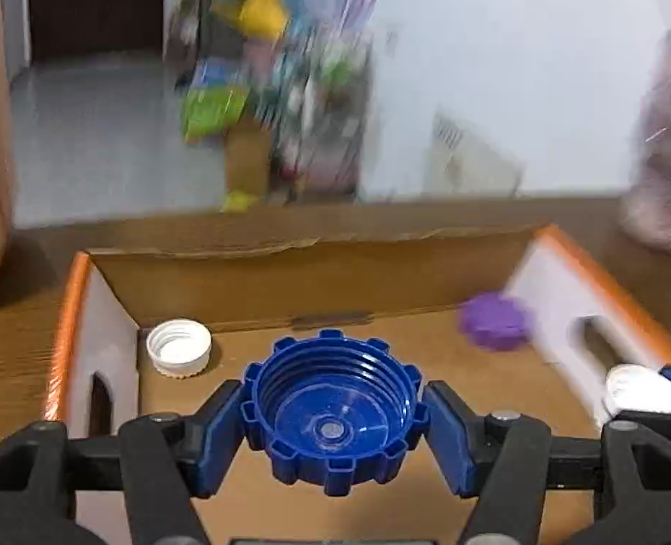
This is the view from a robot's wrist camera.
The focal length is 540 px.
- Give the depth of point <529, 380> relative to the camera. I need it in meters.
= 0.348
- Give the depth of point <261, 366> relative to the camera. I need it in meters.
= 0.142
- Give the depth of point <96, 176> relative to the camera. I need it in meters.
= 2.274
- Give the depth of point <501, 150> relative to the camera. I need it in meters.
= 1.234
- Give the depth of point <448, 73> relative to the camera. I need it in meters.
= 1.419
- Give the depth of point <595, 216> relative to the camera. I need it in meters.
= 0.586
